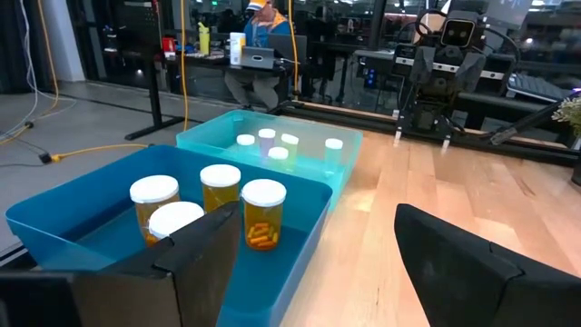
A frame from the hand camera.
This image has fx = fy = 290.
The blue bin at 73,223: lateral and vertical shift needed to align the TCP? No need to be exact.
Left: 0.25 metres / down: 0.11 metres.
to reach the white cap at 156,187 do the jaws go right? True or false?
False.
How deep is the blue bin at 73,223 relative to the fingertips, in the gripper's pointing direction? No need to be exact.
Approx. 0.18 metres.
